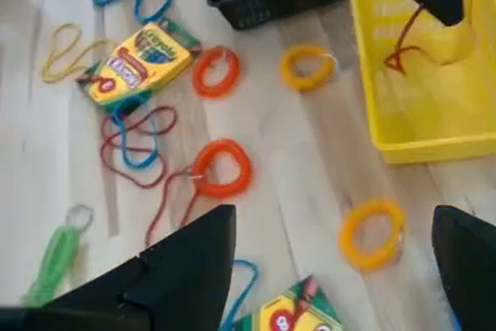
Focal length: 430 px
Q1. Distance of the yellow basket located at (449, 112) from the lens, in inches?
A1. 14.0 in

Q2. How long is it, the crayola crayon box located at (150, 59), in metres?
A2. 0.114 m

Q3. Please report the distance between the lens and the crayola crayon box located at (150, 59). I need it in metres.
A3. 0.423 m

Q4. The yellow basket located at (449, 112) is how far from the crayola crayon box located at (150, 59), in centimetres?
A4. 28.7 cm

